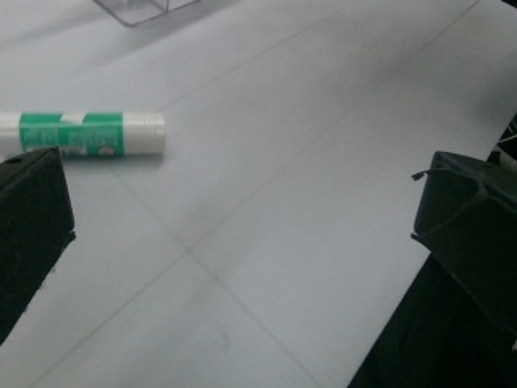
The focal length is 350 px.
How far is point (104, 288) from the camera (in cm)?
17.6
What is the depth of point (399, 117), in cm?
29.5
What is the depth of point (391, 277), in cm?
21.2
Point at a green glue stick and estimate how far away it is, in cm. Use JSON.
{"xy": [78, 134], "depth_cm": 20.0}
